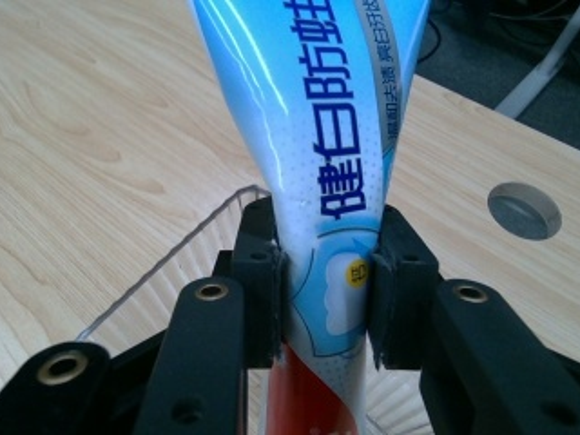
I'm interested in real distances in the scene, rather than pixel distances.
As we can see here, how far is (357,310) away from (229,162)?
0.226 meters

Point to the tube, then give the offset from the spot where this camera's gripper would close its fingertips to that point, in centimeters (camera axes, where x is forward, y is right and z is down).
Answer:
[328,164], offset (-2.9, 0.1, -1.8)

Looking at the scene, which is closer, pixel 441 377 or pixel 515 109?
pixel 441 377

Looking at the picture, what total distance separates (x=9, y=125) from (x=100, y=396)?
34.2 centimetres

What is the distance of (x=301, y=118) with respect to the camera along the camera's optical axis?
0.269ft

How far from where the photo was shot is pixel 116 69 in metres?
0.355

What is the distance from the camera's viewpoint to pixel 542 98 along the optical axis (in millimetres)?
1278

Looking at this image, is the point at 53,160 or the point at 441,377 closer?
the point at 441,377

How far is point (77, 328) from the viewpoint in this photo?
0.225 metres

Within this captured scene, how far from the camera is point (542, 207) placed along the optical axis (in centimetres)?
27.9

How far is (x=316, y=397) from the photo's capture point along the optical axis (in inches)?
3.41

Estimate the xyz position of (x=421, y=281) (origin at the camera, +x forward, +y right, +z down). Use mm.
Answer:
(76, 25, 12)

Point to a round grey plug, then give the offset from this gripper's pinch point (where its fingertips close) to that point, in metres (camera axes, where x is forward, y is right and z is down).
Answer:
[524,211], offset (0.166, 0.158, -0.011)

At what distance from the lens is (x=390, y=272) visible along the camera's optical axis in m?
0.077

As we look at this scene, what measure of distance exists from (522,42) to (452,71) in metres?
0.342

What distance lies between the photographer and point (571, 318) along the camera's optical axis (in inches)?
9.21

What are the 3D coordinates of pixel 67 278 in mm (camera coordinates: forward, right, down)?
(242, -138, 38)

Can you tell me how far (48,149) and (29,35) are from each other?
168 millimetres
